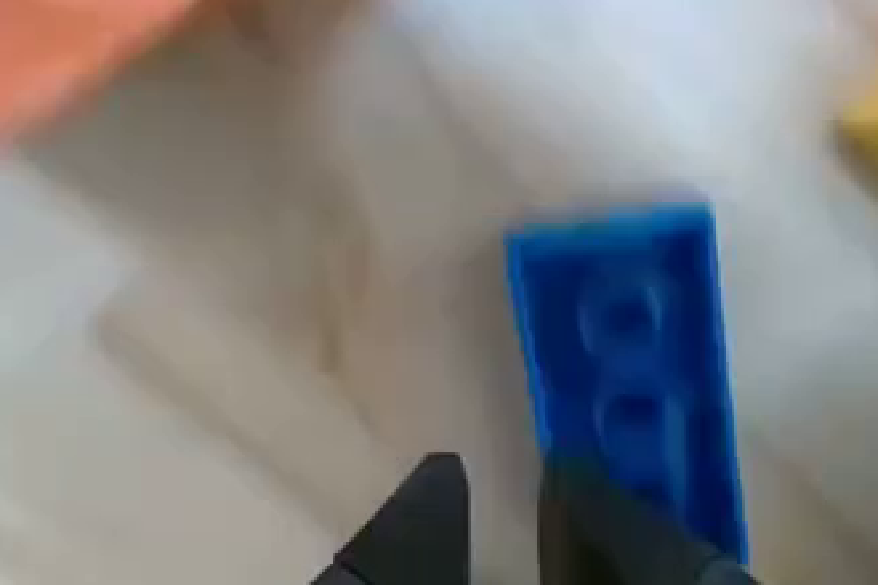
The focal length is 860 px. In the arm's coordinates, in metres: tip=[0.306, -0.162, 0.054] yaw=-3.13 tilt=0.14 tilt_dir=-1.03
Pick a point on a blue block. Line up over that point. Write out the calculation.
Blue block: at (613, 275)
Spot straight below the gripper: (484, 371)
Offset right in the picture ≈ 0.019 m
Offset up in the picture ≈ 0.022 m
Picture right, in the arm's axes = (cos(yaw), sin(yaw)) = (cos(-3.13), sin(-3.13)) = (-1.000, -0.012)
Picture up, in the arm's axes = (-sin(yaw), cos(yaw)) = (0.012, -1.000)
Move = offset right * picture right + offset up * picture up = 0.019 * (-1.000, -0.012) + 0.022 * (0.012, -1.000) = (-0.019, -0.022) m
Target = tip + move = (0.306, -0.162) + (-0.019, -0.022) = (0.287, -0.184) m
Length of the move = sqrt((-0.019)^2 + (-0.022)^2) = 0.029 m
Lined up already (within 0.02 m)? 0.029 >= 0.02, so no
